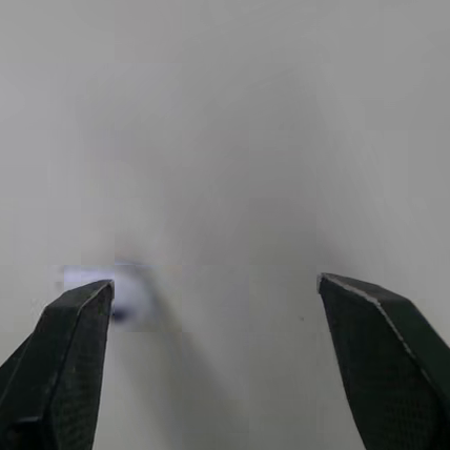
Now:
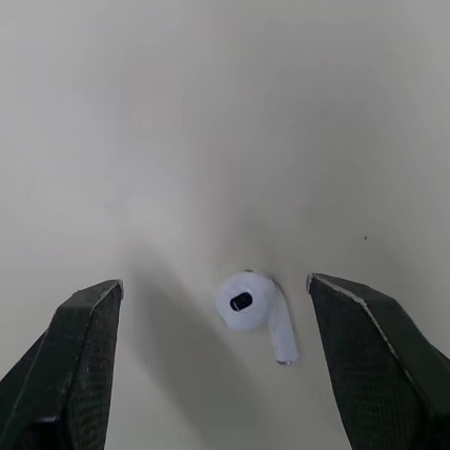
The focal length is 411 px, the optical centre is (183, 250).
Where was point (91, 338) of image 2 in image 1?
on the gripper
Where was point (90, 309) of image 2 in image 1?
on the gripper
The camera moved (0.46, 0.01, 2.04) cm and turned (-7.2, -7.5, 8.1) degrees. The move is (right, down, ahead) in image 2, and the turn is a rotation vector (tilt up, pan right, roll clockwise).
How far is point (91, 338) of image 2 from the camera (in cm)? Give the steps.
In image 1: it moves with the camera, so can't triangulate
Estimated depth ≈ 7.3 cm
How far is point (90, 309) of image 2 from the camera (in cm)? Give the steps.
In image 1: it moves with the camera, so can't triangulate
Estimated depth ≈ 7.6 cm
